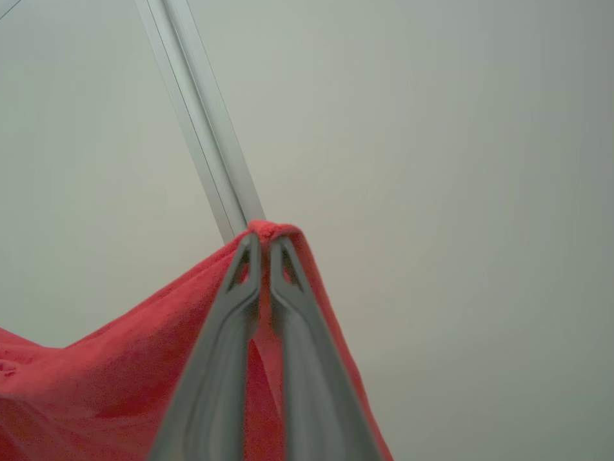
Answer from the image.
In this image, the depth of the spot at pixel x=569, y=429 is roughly 393 mm.
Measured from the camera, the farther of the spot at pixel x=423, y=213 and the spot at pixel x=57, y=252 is the spot at pixel x=57, y=252.
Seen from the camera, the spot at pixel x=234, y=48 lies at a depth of 397 mm.
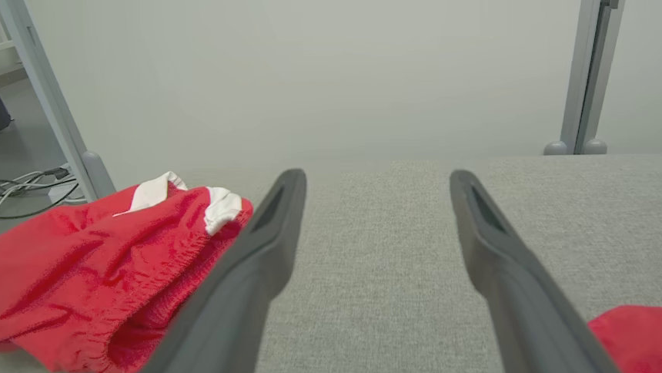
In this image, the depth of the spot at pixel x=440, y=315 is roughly 224 mm.
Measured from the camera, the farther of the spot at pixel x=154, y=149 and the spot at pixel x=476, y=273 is the spot at pixel x=154, y=149.
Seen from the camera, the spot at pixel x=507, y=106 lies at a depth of 619 mm.
